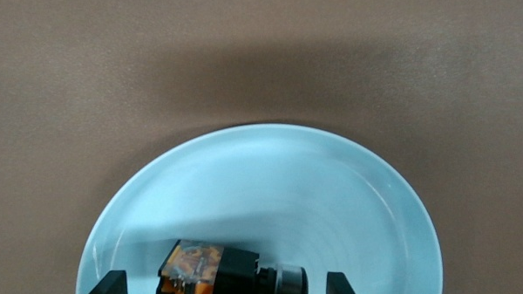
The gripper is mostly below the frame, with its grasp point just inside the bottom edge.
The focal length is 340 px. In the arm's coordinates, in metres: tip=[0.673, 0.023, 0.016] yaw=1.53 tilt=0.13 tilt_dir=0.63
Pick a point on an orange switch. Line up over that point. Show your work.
Orange switch: pixel (228, 290)
Spot straight below the gripper: (226, 290)
Gap right in the picture ~ 0.001 m
Gap up in the picture ~ 0.009 m
Picture right, in the arm's axes = (cos(yaw), sin(yaw)) = (cos(1.53), sin(1.53)) = (0.041, 0.999)
Picture up, in the arm's axes = (-sin(yaw), cos(yaw)) = (-0.999, 0.041)
Move = gap right * picture right + gap up * picture up = 0.001 * (0.041, 0.999) + 0.009 * (-0.999, 0.041) = (-0.009, 0.001) m
Goal = tip + move = (0.673, 0.023) + (-0.009, 0.001) = (0.664, 0.024) m
Length of the move = sqrt((-0.009)**2 + 0.001**2) = 0.009 m
Already lined up (within 0.02 m)? 0.009 < 0.02, so yes
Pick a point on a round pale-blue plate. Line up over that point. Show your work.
Round pale-blue plate: pixel (376, 202)
Spot straight below the gripper: (226, 290)
Gap right in the picture ~ 0.078 m
Gap up in the picture ~ 0.037 m
Picture right, in the arm's axes = (cos(yaw), sin(yaw)) = (cos(1.53), sin(1.53)) = (0.041, 0.999)
Picture up, in the arm's axes = (-sin(yaw), cos(yaw)) = (-0.999, 0.041)
Move = gap right * picture right + gap up * picture up = 0.078 * (0.041, 0.999) + 0.037 * (-0.999, 0.041) = (-0.034, 0.079) m
Goal = tip + move = (0.673, 0.023) + (-0.034, 0.079) = (0.639, 0.102) m
Length of the move = sqrt((-0.034)**2 + 0.079**2) = 0.086 m
Already lined up (within 0.02 m)? 0.086 >= 0.02, so no
